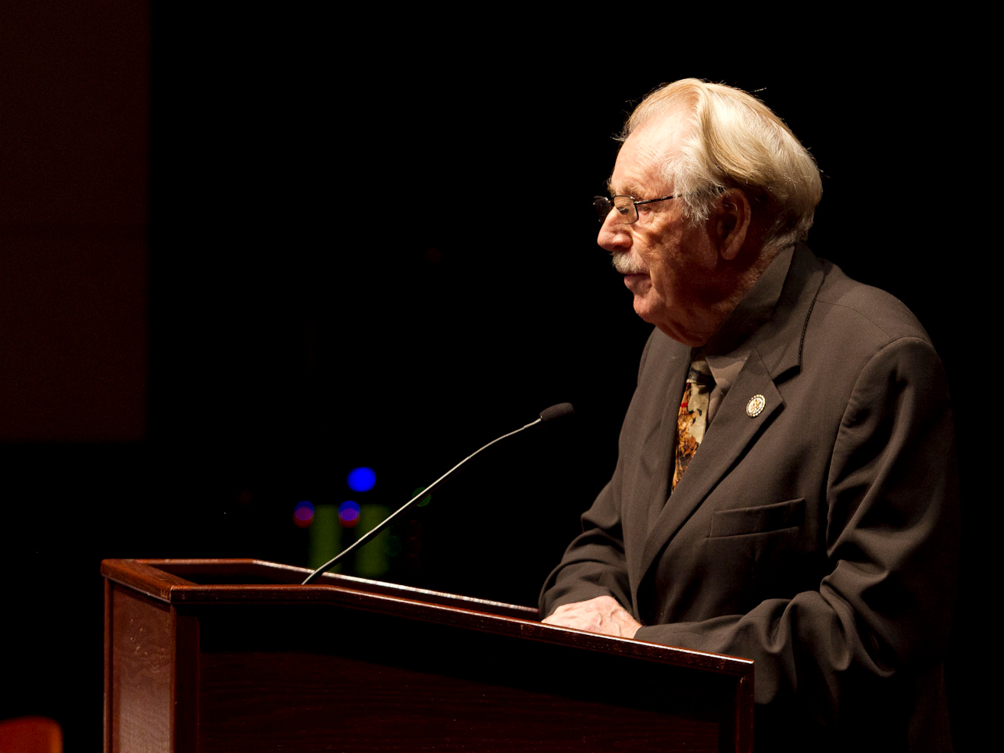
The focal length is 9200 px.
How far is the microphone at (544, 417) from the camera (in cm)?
912.8
